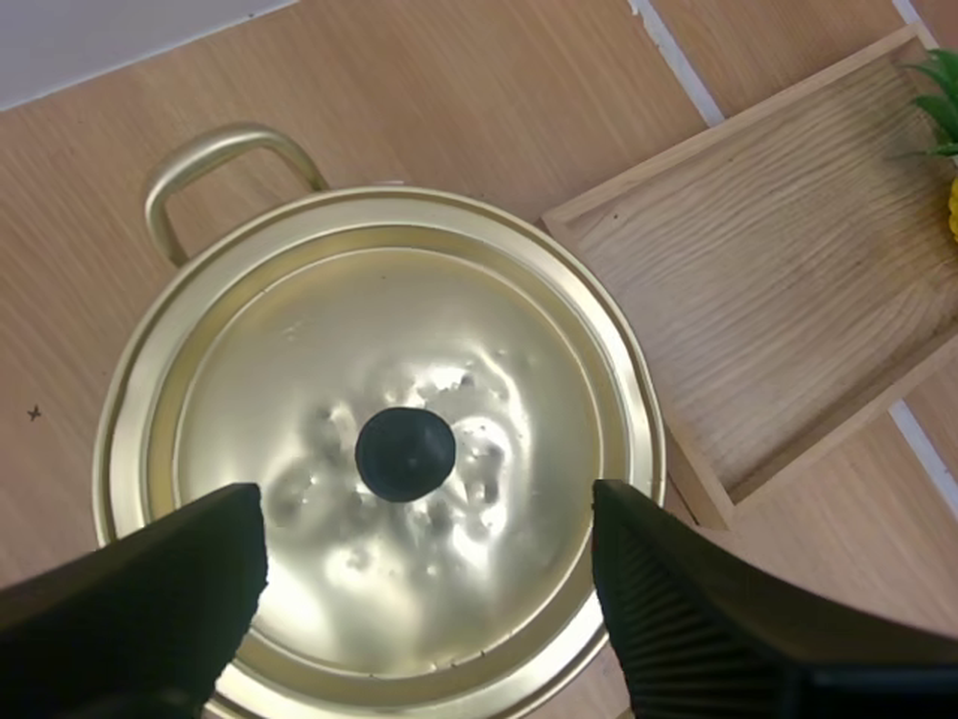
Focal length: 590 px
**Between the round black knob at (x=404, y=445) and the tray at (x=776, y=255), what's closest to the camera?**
The round black knob

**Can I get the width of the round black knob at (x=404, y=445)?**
1.1 inches

